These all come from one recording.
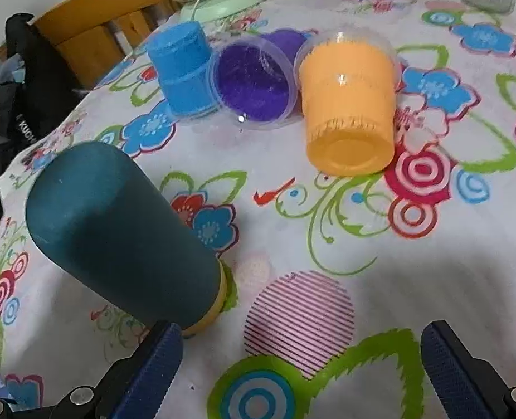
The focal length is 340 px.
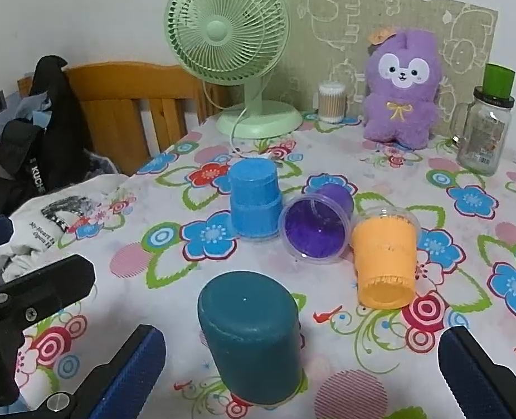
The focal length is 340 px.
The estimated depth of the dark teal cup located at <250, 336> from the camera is 7.2 inches.
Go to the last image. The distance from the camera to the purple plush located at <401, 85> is 20.9 inches.
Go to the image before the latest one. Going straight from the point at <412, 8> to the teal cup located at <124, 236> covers 17.2 inches.
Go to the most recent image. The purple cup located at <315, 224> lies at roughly 15.8 inches from the camera.
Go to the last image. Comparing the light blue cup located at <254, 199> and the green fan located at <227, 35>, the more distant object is the green fan.
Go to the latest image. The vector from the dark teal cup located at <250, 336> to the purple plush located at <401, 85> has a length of 20.3 inches.
